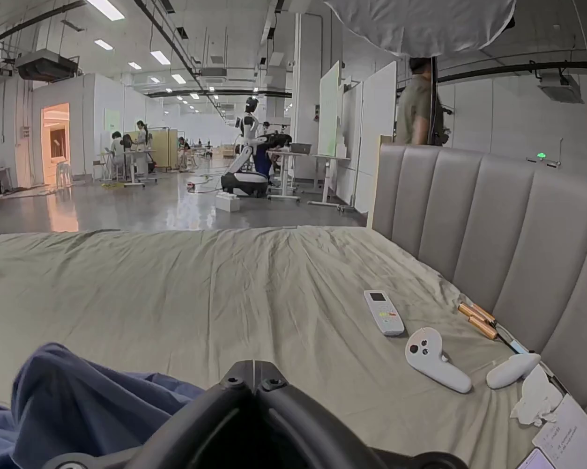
From where this photo was taken, how far away is the surface at (257, 30), in metres? Reply in plain English.
Its depth is about 5.91 m.
I need the actual distance from the surface at (259, 350) to the surface at (269, 267), not the on-screen one. Give it in metres. Reply in plain English.
About 0.29 m, straight-line.
What's nearer the camera in this picture, the surface at (59, 177) or the surface at (269, 267)? Reply in plain English.
Going with the surface at (269, 267).
What's the distance from my viewpoint to the surface at (259, 350), in metres? Reply in plain English.
The depth is 0.38 m.
Range to the surface at (141, 58), in metres? Reply in plain English.
Depth: 5.47 m.
Checking: how far is the surface at (166, 344) from my camera right now, in metres? Reply in plain English.
0.36 m.
